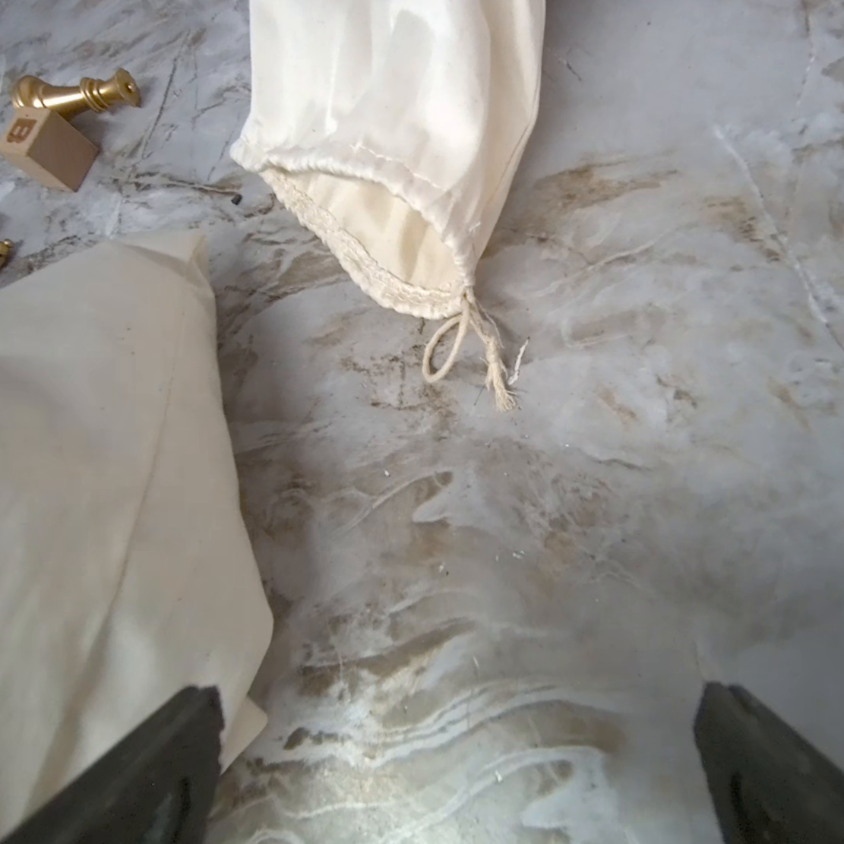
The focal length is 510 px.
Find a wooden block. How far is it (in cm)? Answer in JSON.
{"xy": [43, 143], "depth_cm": 28.4}
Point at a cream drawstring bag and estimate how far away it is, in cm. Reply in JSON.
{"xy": [397, 58], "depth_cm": 18.5}
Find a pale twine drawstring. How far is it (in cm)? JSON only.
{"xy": [473, 317], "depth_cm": 20.1}
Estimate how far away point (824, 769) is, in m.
0.071
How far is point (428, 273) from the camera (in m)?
0.199
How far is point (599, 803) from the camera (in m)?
0.149
